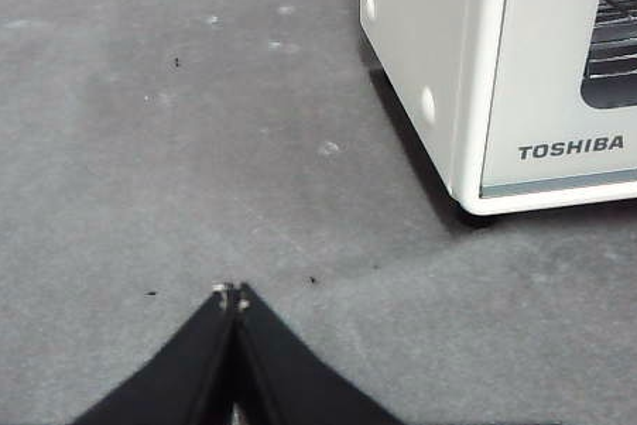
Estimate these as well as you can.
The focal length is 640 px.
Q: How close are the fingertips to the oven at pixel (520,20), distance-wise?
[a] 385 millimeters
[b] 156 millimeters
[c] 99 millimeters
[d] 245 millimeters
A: b
